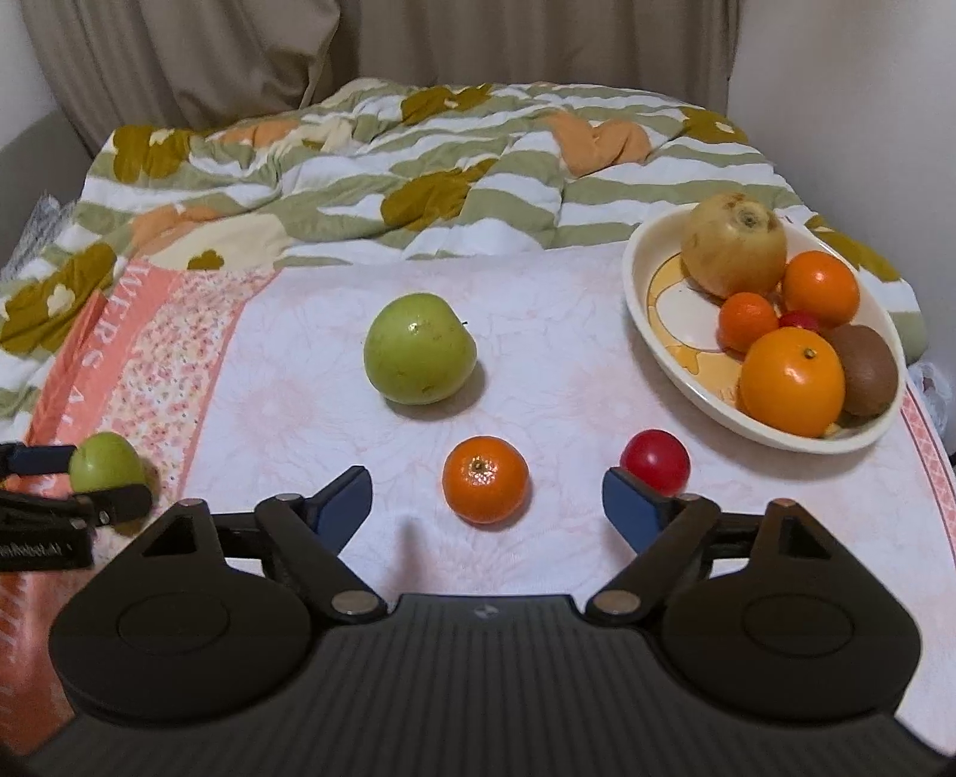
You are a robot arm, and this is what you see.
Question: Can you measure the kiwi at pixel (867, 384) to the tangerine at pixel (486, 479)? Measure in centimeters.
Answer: The estimated distance from the tangerine at pixel (486, 479) to the kiwi at pixel (867, 384) is 20.6 centimetres.

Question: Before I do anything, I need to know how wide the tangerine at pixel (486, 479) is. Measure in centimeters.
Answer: Side to side, the width of the tangerine at pixel (486, 479) is about 3.6 centimetres.

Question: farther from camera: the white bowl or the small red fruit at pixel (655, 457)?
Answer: For the white bowl versus the small red fruit at pixel (655, 457), the deeper object is the white bowl.

